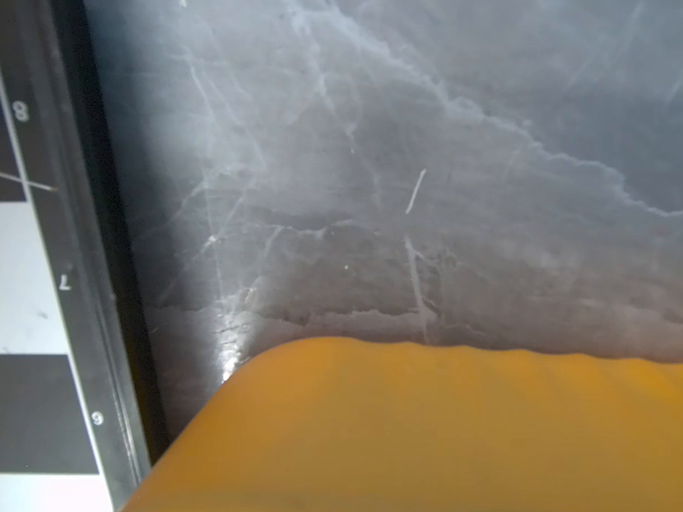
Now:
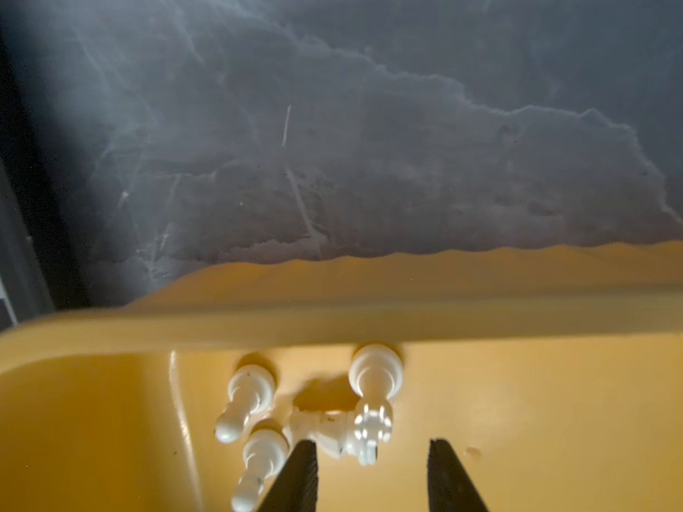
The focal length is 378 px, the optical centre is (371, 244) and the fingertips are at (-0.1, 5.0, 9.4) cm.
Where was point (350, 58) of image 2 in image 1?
[504, 129]
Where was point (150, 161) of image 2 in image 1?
[249, 207]
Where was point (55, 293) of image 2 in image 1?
[131, 357]
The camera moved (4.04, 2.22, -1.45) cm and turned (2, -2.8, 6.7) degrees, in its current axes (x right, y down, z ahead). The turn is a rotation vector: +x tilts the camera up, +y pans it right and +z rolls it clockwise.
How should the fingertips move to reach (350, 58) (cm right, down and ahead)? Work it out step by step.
Match in image 1: (504, 129)
Lens distortion: small
Corrected for the turn = (504, 129) rotated by (-2, 2.8, -6.7) degrees = (510, 126)
Shift in x = 510 - 350 = 160 px
Pixels from centre = 510 - 371 = 139 px
Depth = (focal length * move right - pixels from centre * move ahead) / shift = (378 * 4.04 - 139 * (-1.45)) / 160 = (1527.12 - (-201.55)) / 160 = 1728.67 / 160 = 10.8 cm
Right of the camera ~ -0.6 cm
Down from the camera ~ -5.0 cm
Offset = (right, down, depth) - fingertips = (-0.6, -5.0, 10.8) - (-0.1, 5.0, 9.4) = (-0.5, -10.0, 1.4) cm
Would the fingertips close on that exact spot? no
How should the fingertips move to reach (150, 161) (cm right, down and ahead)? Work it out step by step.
Match in image 1: (249, 207)
Lens distortion: small
Corrected for the turn = (249, 207) rotated by (-2, 2.8, -6.7) degrees = (267, 234)
Shift in x = 267 - 150 = 117 px
Pixels from centre = 267 - 371 = -104 px
Depth = (focal length * move right - pixels from centre * move ahead) / shift = (378 * 4.04 - (-104) * (-1.45)) / 117 = (1527.12 - 150.8) / 117 = 1376.32 / 117 = 11.8 cm
Right of the camera ~ -6.9 cm
Down from the camera ~ -2.4 cm
Offset = (right, down, depth) - fingertips = (-6.9, -2.4, 11.8) - (-0.1, 5.0, 9.4) = (-6.8, -7.4, 2.4) cm
Would the fingertips close on that exact spot? no
